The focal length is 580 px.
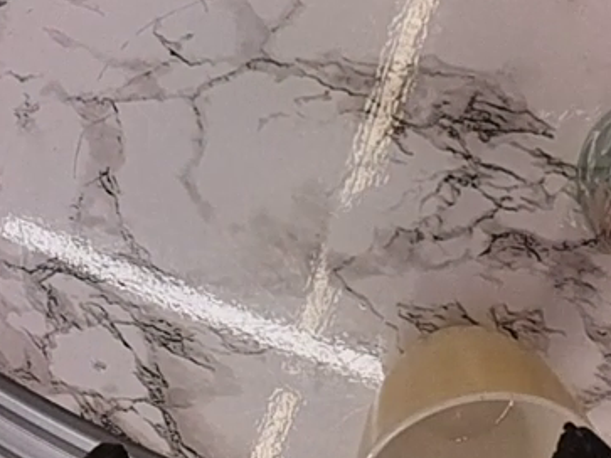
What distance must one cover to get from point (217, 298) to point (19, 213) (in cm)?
11.6

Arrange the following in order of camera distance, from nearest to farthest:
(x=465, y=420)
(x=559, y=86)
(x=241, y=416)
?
(x=559, y=86), (x=465, y=420), (x=241, y=416)

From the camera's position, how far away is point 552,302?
0.239 metres

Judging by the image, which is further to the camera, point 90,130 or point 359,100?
point 90,130

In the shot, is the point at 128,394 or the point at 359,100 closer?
the point at 359,100

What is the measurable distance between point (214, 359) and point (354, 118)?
0.128 metres

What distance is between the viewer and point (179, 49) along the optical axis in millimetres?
251

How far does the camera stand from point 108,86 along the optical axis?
259mm

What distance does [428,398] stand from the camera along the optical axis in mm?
156

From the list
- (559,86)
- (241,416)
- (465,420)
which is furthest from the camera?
(241,416)

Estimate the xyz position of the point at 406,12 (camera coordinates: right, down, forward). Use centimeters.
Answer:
(4.3, -9.2, 23.2)

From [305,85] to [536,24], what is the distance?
104mm

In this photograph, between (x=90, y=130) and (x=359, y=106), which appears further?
(x=90, y=130)

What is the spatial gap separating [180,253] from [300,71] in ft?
0.323

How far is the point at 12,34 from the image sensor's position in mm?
265

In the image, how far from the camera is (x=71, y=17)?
10.16 inches

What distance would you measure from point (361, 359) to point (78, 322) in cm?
14.2

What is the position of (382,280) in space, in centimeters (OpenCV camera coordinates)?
(3.3, 2.2, 25.0)

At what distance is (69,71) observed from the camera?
0.859ft

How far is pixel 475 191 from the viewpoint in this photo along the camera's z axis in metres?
0.238

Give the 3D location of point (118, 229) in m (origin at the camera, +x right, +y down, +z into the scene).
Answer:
(-0.089, 0.001, 0.268)

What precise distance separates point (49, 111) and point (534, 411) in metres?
0.269

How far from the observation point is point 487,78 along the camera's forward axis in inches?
9.08
